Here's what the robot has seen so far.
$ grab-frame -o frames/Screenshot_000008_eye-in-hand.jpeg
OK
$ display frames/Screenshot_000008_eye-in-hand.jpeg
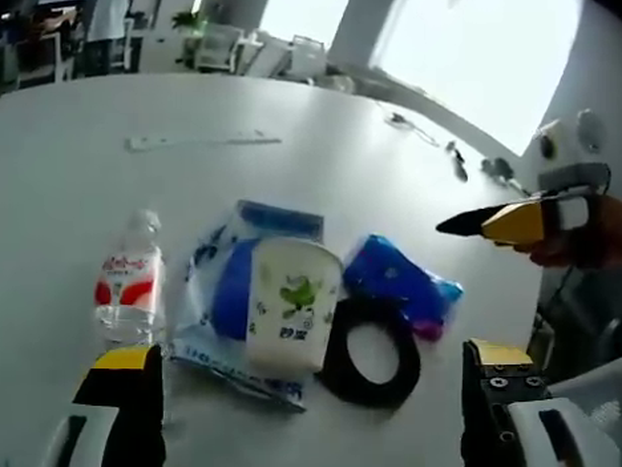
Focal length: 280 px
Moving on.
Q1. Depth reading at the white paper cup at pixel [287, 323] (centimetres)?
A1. Its depth is about 16.7 cm.

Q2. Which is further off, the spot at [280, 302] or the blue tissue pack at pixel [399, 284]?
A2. The farther one is the blue tissue pack at pixel [399, 284].

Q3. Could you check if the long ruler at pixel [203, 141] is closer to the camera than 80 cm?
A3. yes

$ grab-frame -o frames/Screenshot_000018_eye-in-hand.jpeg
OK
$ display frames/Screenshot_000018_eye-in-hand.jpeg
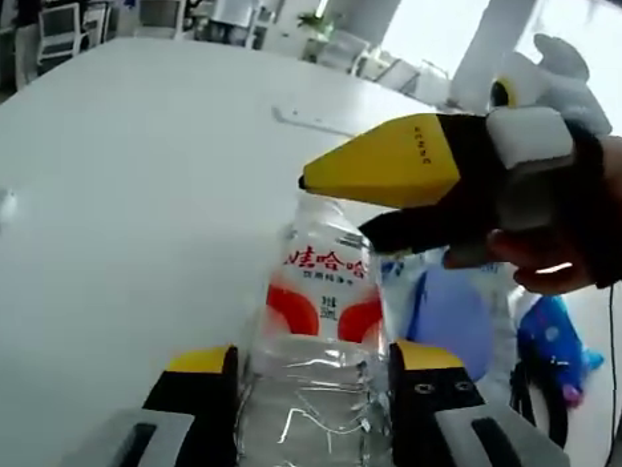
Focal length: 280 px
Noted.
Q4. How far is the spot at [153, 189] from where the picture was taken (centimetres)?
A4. Looks like 18.2 cm.

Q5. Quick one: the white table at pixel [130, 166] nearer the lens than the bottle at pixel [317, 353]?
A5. no

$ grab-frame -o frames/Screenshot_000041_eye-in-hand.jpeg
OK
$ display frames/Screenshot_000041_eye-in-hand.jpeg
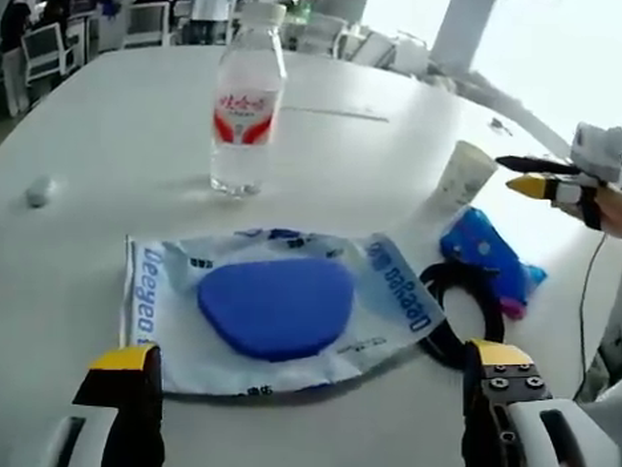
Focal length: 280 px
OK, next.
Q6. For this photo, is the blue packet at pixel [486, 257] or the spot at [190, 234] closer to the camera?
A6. The spot at [190, 234] is the nearer one.

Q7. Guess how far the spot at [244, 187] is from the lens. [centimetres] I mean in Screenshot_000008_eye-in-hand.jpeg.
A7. The depth is 37.7 cm.

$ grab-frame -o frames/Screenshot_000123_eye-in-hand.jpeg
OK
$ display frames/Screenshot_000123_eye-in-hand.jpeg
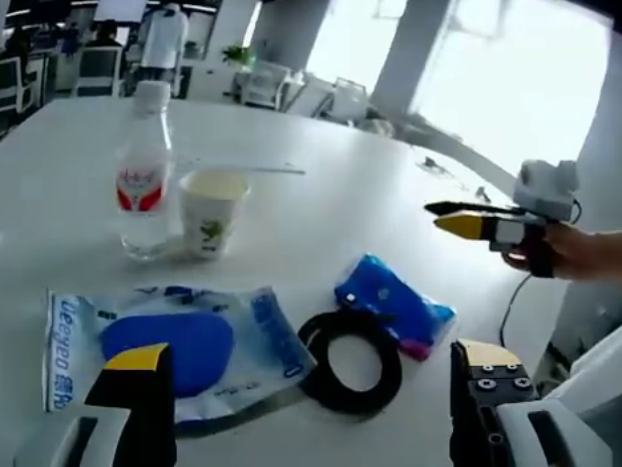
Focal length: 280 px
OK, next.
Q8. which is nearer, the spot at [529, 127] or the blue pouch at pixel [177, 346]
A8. That would be the blue pouch at pixel [177, 346].

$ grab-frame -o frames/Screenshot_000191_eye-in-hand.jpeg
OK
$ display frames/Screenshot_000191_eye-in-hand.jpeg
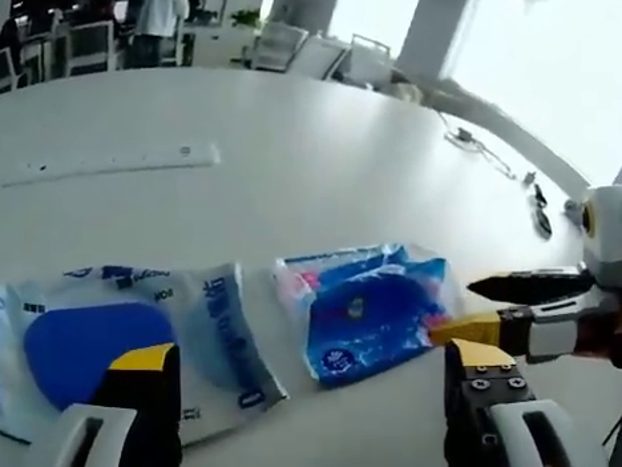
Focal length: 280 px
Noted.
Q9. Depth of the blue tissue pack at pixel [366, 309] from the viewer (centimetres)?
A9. The depth is 19.6 cm.

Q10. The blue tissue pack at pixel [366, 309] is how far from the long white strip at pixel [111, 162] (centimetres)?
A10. Roughly 31.3 cm in a straight line.

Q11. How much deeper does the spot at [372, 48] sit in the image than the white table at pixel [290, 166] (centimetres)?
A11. About 140.8 cm.

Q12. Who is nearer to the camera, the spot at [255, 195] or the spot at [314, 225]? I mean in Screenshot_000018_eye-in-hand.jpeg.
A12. Pretty sure it's the spot at [314, 225].

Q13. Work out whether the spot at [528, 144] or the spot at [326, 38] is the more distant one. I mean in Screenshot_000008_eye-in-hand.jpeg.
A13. The spot at [326, 38], I'd say.

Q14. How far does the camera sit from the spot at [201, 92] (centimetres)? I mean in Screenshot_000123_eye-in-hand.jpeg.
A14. I'd estimate 266.9 cm.

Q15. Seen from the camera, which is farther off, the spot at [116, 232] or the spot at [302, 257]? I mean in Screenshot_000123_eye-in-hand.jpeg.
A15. Probably the spot at [302, 257].

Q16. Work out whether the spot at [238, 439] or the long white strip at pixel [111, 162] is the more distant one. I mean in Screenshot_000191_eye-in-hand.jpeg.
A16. The long white strip at pixel [111, 162] is further.

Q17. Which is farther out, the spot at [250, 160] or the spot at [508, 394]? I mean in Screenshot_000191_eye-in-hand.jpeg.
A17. The spot at [250, 160], it's more distant.

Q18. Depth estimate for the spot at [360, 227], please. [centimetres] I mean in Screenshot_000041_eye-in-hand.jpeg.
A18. About 27.5 cm from the camera.

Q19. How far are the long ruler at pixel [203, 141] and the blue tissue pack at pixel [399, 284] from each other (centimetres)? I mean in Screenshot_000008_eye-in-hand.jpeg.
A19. I get 38.3 cm.

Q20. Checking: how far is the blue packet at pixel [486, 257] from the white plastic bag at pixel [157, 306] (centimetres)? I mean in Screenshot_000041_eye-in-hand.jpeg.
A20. Somewhere around 31.4 cm.

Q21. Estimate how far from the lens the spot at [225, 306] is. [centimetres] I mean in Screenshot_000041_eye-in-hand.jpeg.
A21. 17.0 cm, roughly.

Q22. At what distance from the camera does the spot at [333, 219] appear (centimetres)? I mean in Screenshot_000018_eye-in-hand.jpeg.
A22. Roughly 13.0 cm from the viewpoint.

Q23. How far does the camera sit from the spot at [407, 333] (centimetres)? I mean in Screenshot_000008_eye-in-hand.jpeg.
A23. 25.8 cm or so.

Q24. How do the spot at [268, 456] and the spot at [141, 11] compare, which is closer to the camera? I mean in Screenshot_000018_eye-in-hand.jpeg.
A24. The spot at [268, 456] is nearer.

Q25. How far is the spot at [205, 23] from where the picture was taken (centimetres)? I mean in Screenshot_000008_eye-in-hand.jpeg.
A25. Roughly 245.7 cm.

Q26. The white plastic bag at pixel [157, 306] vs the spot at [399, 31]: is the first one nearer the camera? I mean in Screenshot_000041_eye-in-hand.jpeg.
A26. yes

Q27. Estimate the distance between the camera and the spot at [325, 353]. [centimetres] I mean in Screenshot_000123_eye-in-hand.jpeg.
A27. The camera is 23.2 cm from the spot at [325, 353].

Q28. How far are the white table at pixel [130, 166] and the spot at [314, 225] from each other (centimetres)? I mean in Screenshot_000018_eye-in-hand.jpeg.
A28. I get 16.8 cm.

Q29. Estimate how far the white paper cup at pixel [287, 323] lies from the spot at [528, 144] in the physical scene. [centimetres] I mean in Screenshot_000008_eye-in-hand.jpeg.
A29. It comes to 233.8 cm.

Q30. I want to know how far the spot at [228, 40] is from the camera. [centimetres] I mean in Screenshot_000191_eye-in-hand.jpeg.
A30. 231.6 cm.

